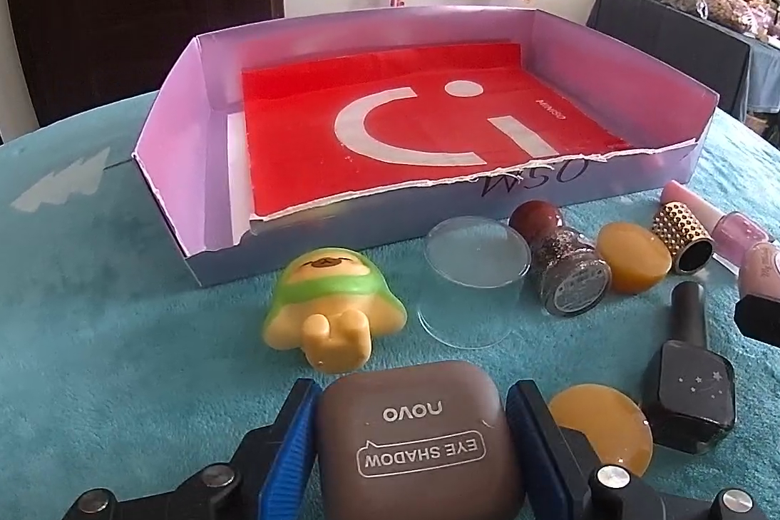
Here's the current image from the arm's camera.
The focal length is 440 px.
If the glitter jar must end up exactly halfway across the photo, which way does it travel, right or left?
left
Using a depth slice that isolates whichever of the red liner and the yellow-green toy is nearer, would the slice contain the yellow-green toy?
yes
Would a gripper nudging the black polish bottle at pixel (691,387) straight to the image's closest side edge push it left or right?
right
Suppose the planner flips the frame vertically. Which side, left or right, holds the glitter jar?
right
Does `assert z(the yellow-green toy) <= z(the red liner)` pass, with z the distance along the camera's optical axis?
yes
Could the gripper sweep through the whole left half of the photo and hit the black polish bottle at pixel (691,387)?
no
